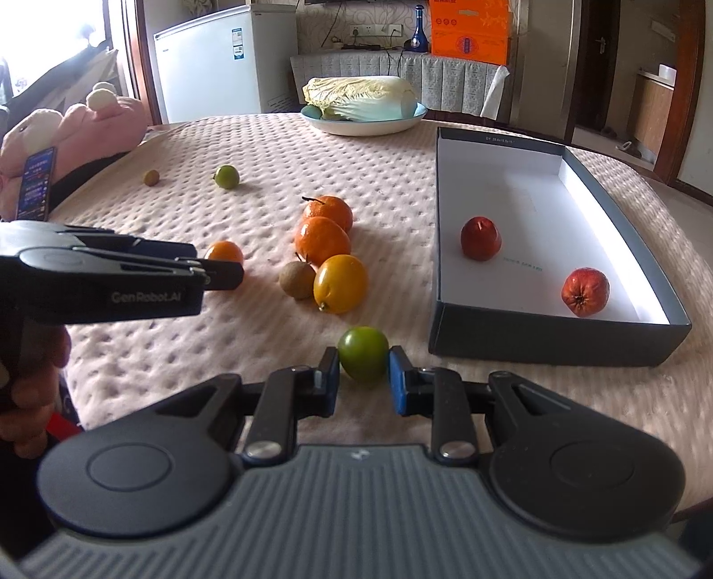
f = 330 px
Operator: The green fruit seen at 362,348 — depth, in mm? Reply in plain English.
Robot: The green fruit seen at 362,348 appears at a camera distance of 141 mm.
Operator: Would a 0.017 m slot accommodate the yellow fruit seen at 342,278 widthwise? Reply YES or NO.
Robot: NO
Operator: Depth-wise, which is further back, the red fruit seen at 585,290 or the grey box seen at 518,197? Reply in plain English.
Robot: In terms of distance to the camera, between the red fruit seen at 585,290 and the grey box seen at 518,197 the larger belongs to the grey box.
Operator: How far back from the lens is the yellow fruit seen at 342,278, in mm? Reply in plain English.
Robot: The yellow fruit seen at 342,278 has a depth from the camera of 191 mm.
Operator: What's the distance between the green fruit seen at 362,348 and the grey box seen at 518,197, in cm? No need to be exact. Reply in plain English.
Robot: A string stretched from the green fruit seen at 362,348 to the grey box seen at 518,197 would measure 26 cm.
